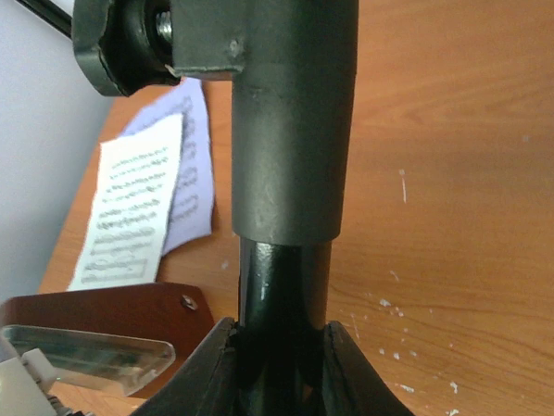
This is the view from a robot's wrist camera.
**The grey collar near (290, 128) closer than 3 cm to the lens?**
no

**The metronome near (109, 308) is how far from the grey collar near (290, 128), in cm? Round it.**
32 cm

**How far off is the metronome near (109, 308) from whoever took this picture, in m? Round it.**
0.32 m

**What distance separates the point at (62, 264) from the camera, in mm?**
629 mm

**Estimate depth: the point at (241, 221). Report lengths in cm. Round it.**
8 cm

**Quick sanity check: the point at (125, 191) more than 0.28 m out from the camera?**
yes

